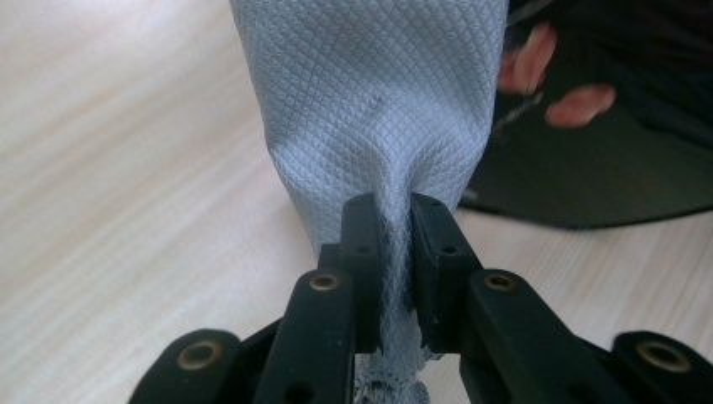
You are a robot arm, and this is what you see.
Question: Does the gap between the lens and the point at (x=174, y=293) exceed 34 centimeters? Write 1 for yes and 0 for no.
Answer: 0

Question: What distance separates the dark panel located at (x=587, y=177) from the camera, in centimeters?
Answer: Somewhere near 15.1 centimeters.

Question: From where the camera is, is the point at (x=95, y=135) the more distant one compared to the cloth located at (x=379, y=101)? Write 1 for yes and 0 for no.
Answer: 1

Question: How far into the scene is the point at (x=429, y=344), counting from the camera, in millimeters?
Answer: Around 80 millimeters.

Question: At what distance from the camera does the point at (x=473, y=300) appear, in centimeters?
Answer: 6.8 centimeters, roughly.

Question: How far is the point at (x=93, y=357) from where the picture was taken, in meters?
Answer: I'd estimate 0.145 meters.

